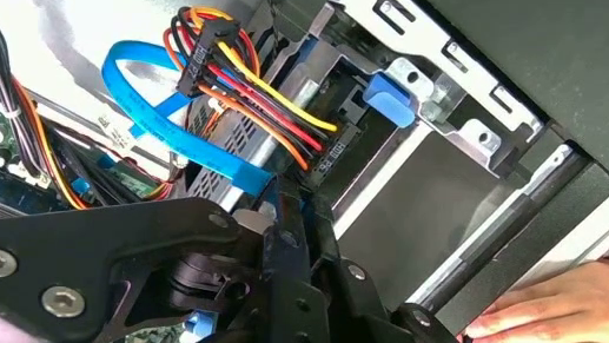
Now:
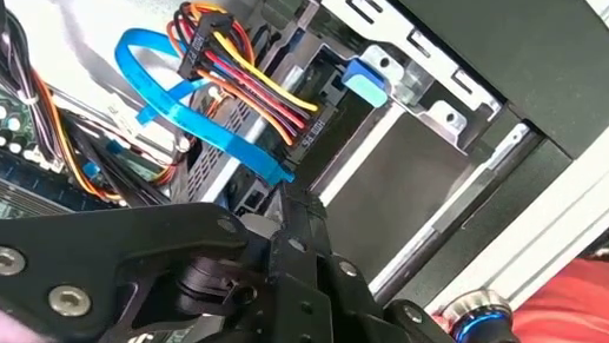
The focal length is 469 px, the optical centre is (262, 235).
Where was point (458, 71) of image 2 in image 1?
[498, 87]
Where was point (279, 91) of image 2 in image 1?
[292, 108]
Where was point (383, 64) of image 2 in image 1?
[411, 79]
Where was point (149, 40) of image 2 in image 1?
[142, 53]
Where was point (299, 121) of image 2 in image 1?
[316, 143]
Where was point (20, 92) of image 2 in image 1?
[0, 104]
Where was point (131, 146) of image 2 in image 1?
[124, 160]
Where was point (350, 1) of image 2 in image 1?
[378, 9]
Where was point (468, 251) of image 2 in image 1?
[499, 284]
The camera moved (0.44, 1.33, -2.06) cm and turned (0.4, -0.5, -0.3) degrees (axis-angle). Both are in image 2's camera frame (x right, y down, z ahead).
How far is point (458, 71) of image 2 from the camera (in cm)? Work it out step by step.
Same point in image 1: (498, 87)
Lens distortion: small
Corrected for the turn = (498, 87) rotated by (-0.4, 0.5, 0.3) degrees = (503, 91)
Parallax in x = 503 - 458 = 45 px
Pixels from centre = 503 - 262 = 241 px
Depth = (focal length * move right - pixels from centre * move ahead) / parallax = (469 * 0.44 - 241 * (-2.06)) / 45 = (206.36 - (-496.46)) / 45 = 702.82 / 45 = 15.6 cm
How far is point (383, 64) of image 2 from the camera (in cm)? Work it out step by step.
Same point in image 1: (411, 79)
Lens distortion: small
Corrected for the turn = (411, 79) rotated by (-0.4, 0.5, 0.3) degrees = (416, 83)
Parallax in x = 416 - 383 = 33 px
Pixels from centre = 416 - 262 = 154 px
Depth = (focal length * move right - pixels from centre * move ahead) / parallax = (469 * 0.44 - 154 * (-2.06)) / 33 = (206.36 - (-317.24)) / 33 = 523.6 / 33 = 15.9 cm
